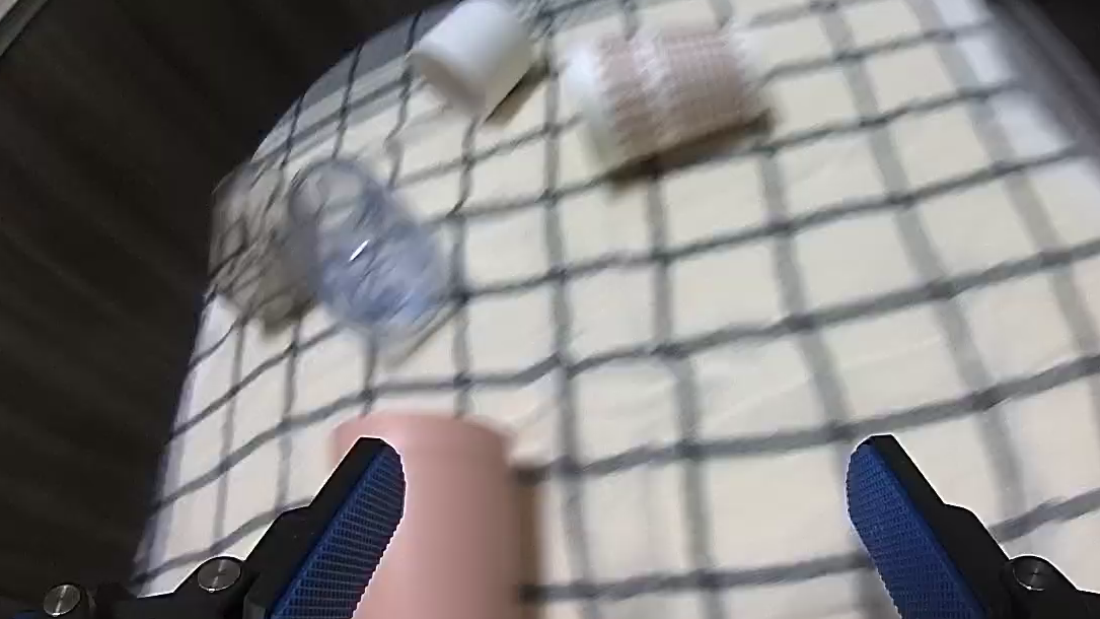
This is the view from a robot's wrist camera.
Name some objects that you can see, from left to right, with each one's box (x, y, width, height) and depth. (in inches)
- clear plastic cup: [289, 159, 160, 181]; 12.1 in
- white cup: [562, 30, 204, 138]; 11.3 in

